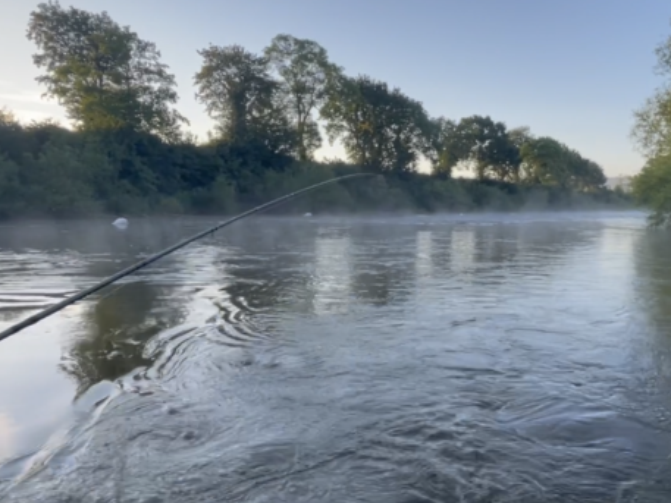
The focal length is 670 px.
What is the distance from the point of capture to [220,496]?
12.2ft

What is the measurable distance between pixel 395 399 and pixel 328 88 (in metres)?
64.1

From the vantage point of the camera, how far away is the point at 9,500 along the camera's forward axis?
381cm

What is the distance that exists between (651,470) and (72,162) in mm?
41713

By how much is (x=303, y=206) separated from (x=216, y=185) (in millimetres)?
8559

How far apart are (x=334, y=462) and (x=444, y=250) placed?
17.3 metres

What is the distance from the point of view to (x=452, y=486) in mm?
3678

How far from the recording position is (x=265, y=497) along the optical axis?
3667mm

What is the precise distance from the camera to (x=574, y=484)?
143 inches

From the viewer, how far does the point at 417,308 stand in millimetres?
9439

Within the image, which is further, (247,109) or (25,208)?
(247,109)

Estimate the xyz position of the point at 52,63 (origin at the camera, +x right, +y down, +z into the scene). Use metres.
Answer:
(-19.25, -12.89, 49.93)

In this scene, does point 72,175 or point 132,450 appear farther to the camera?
point 72,175

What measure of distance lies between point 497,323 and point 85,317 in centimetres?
533

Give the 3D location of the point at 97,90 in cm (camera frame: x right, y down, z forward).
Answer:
(-1634, -1121, 5005)

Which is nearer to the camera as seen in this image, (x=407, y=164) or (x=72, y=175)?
(x=72, y=175)

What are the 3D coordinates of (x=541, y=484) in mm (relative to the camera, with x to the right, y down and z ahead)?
(1153, 1315, 3640)

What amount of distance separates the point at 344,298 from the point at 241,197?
158 feet

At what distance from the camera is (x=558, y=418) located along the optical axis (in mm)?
4670

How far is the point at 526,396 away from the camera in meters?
5.19

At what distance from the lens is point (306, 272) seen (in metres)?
14.5

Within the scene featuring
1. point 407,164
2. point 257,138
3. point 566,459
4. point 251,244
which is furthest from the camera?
point 407,164

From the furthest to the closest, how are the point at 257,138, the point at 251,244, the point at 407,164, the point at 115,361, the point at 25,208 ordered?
1. the point at 407,164
2. the point at 257,138
3. the point at 25,208
4. the point at 251,244
5. the point at 115,361
